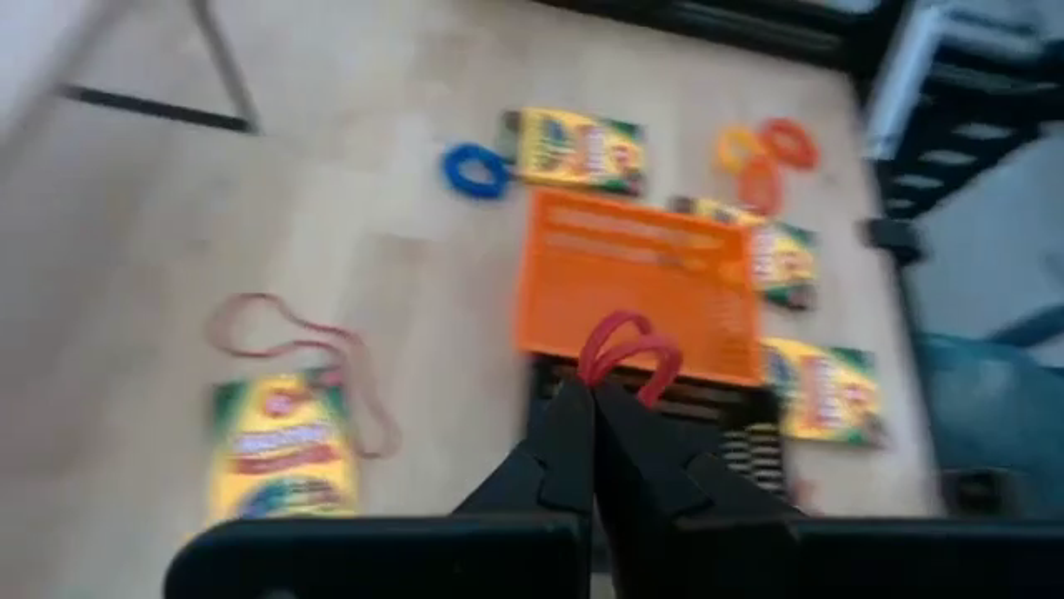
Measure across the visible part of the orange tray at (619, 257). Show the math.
Real span ≈ 15.3 cm
Edges: (522, 267), (757, 303)
Span in pixels = √((757 − 522)² + (303 − 267)²) = 238 px
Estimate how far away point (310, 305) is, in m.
0.354
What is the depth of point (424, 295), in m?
0.371
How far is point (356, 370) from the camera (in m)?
0.341
